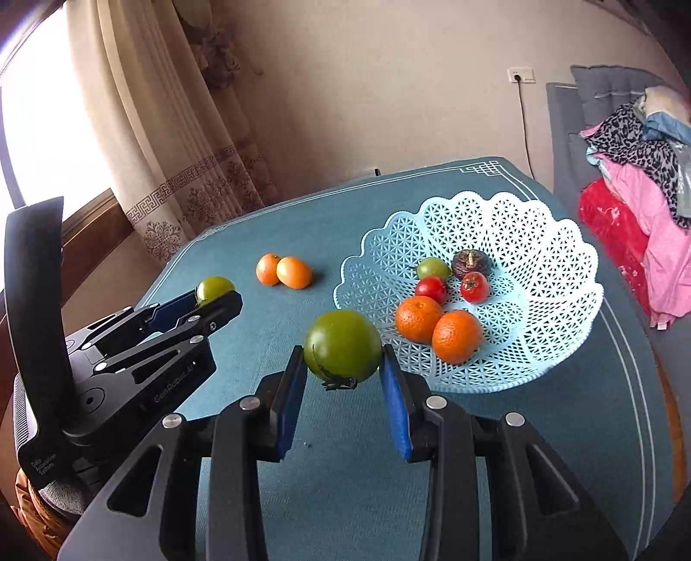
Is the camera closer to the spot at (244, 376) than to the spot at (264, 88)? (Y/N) Y
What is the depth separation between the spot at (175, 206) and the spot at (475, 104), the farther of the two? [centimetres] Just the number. 34
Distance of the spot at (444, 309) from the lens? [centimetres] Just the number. 22
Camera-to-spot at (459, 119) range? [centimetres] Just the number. 111
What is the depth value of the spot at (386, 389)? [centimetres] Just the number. 10
